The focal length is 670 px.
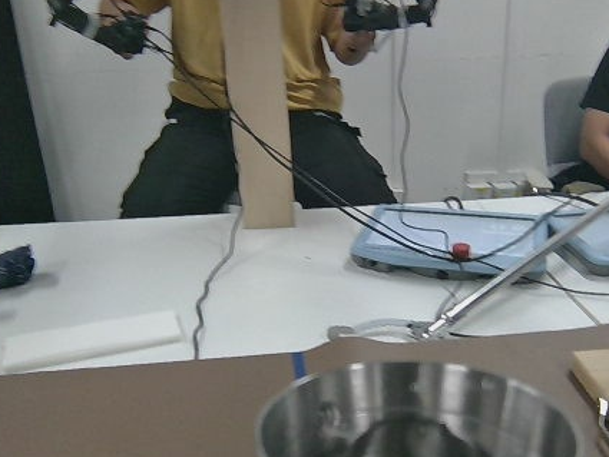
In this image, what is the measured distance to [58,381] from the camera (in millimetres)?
528

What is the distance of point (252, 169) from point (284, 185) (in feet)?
0.171

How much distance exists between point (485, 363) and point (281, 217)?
55.9 centimetres

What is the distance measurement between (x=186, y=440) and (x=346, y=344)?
16.6cm

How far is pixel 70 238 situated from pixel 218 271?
0.857ft

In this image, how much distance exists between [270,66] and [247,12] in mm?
78

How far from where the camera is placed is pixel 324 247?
99.6cm

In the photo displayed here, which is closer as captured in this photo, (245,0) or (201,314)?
(201,314)

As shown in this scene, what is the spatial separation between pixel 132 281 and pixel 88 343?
15.0 centimetres

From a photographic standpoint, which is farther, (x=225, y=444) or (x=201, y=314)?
(x=201, y=314)

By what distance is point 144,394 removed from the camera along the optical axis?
0.512 m

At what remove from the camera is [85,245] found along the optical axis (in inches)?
39.79

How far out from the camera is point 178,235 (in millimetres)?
1041

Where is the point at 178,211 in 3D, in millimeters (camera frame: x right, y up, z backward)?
(-234, 31, -1262)

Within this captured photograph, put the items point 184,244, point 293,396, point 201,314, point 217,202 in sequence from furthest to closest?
point 217,202, point 184,244, point 201,314, point 293,396

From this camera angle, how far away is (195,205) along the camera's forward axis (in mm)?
1269

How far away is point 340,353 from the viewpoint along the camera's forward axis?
0.557 meters

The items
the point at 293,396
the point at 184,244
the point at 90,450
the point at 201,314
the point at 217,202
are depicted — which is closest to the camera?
the point at 293,396

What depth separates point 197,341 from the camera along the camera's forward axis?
76.5 cm

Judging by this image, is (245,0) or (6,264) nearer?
(6,264)

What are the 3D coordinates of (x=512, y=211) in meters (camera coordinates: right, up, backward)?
(0.334, 0.028, -1.056)

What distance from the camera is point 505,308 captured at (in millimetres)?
783

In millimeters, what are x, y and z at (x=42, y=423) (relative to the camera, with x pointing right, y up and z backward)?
(-188, -140, -483)
